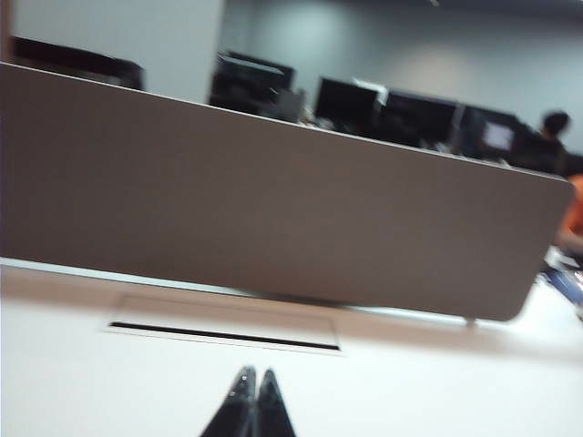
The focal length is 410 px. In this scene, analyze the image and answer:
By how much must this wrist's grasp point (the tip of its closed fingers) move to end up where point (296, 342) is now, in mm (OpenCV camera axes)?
(5, 172, 609)

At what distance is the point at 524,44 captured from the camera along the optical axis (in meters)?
5.326

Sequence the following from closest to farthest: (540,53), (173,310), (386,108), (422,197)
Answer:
1. (173,310)
2. (422,197)
3. (386,108)
4. (540,53)

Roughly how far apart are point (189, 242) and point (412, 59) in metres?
5.704

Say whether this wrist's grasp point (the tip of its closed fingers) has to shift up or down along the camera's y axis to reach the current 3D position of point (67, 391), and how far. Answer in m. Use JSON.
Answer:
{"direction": "down", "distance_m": 0.174}

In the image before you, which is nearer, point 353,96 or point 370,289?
point 370,289

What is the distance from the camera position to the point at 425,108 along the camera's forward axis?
3729mm

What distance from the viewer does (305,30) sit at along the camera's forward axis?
5.781 meters

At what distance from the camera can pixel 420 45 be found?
5.640 meters

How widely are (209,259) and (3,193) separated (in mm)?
356

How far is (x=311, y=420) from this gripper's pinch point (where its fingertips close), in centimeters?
50.6

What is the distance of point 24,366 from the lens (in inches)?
20.97

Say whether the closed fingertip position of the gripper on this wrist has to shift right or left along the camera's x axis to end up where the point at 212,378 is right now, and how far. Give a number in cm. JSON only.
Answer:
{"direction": "left", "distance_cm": 11.2}

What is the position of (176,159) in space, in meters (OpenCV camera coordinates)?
(-0.208, -0.101, 0.701)

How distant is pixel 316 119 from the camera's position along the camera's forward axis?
409.9cm

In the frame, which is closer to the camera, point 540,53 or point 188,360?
point 188,360

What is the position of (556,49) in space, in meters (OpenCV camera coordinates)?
(3.235, -2.144, 5.217)

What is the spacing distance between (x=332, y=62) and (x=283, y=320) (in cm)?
565.0

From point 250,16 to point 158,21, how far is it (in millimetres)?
4166

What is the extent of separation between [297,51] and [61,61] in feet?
17.201

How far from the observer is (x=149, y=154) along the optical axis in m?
0.694

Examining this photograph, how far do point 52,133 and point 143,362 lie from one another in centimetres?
39.4

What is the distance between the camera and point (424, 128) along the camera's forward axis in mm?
3775

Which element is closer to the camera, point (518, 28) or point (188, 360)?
point (188, 360)

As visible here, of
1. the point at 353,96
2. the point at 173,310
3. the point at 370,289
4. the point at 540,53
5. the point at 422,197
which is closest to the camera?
the point at 173,310

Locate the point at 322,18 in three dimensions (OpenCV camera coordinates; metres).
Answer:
(0.313, -2.770, 5.719)

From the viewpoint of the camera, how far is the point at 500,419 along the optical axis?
2.041 feet
